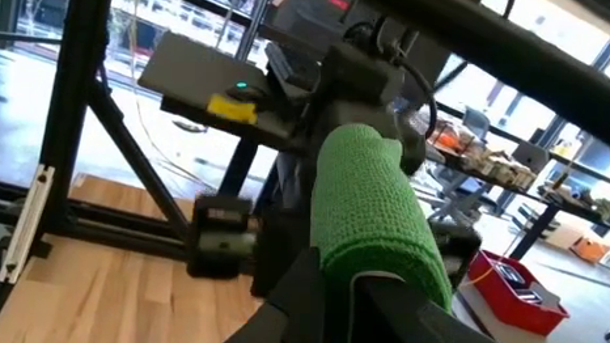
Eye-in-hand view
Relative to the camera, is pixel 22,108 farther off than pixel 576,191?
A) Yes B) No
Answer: B)
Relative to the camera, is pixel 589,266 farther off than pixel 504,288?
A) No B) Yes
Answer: B)
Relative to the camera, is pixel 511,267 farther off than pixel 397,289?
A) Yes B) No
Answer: A)
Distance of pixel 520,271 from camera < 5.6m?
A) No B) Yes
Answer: B)
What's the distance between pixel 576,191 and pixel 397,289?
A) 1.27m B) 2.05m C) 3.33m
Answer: C)
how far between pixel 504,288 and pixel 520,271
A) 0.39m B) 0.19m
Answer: A)
